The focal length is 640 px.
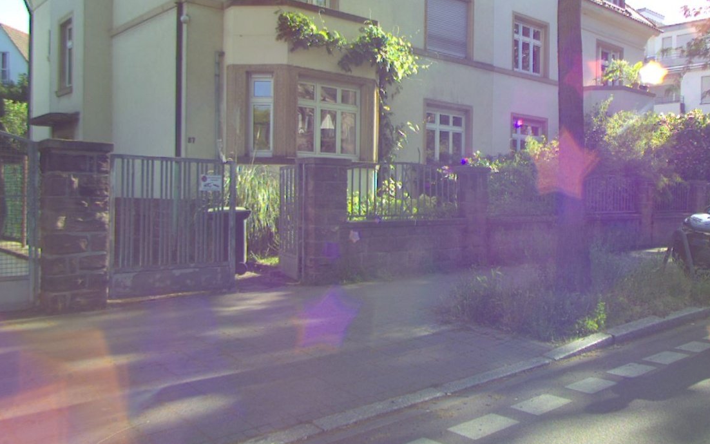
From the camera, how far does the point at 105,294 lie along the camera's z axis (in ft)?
25.8

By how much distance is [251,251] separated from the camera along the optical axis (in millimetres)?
11837

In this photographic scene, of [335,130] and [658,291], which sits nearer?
[658,291]

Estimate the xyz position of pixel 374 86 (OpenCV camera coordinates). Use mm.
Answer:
(457, -3054, 14777)

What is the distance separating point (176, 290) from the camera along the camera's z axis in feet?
27.5

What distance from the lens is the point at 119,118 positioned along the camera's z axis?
16.2 meters

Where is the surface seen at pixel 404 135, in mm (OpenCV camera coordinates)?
(1313, -2205, 16756)

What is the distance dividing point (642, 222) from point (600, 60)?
10441 mm

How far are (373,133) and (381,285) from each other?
6.41 metres

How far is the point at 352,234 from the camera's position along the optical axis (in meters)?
9.71

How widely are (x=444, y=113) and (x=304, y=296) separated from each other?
13.9 metres

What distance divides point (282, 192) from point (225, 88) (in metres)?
4.35

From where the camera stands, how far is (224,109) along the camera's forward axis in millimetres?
13741

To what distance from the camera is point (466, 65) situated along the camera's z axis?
18.7m

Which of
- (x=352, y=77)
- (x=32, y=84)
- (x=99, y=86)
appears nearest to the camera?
(x=352, y=77)

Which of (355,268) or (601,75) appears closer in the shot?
(355,268)

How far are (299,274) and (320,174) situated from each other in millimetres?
1433

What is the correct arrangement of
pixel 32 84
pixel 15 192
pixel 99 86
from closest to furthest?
pixel 15 192 < pixel 99 86 < pixel 32 84

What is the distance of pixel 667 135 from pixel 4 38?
53538mm

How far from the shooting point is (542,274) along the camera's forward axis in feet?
28.3

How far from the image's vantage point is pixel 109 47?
54.0 feet

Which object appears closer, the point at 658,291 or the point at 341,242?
the point at 658,291

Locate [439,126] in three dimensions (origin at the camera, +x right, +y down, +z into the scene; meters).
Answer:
(2.47, -2.66, 18.32)
